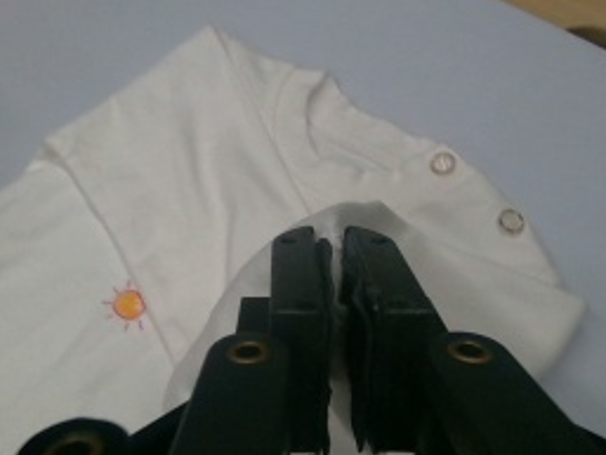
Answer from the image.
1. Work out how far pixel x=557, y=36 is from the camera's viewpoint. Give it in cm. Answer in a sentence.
The distance from the camera to pixel x=557, y=36 is 30.5 cm.
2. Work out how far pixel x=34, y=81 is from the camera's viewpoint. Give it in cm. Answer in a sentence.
The distance from the camera to pixel x=34, y=81 is 33.7 cm.
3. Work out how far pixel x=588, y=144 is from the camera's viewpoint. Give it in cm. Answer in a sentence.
The distance from the camera to pixel x=588, y=144 is 26.8 cm.
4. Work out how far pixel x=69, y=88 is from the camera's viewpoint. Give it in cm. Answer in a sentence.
The distance from the camera to pixel x=69, y=88 is 33.0 cm.
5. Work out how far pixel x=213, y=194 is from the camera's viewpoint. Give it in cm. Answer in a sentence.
The distance from the camera to pixel x=213, y=194 is 27.2 cm.
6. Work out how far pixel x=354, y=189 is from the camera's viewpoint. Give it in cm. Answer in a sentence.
The distance from the camera to pixel x=354, y=189 is 26.1 cm.
